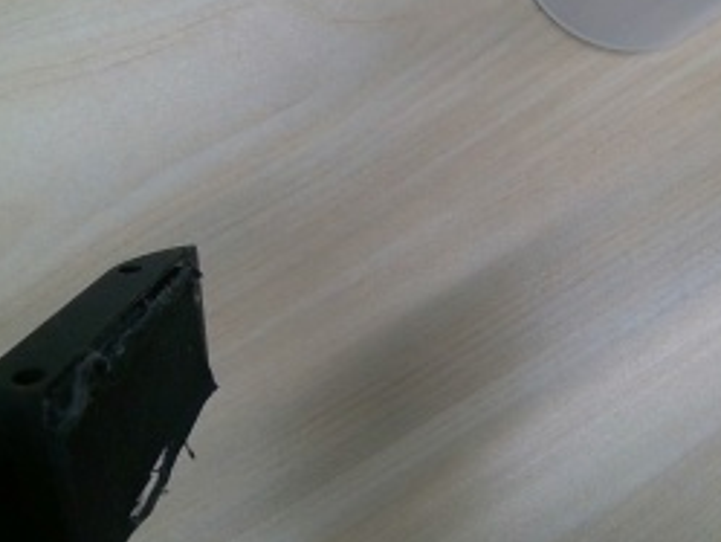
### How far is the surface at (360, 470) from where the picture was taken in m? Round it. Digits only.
0.15

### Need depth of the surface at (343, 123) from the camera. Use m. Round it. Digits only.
0.16

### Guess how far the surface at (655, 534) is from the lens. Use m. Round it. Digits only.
0.15

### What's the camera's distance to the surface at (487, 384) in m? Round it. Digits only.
0.15

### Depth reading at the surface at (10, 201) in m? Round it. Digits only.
0.15

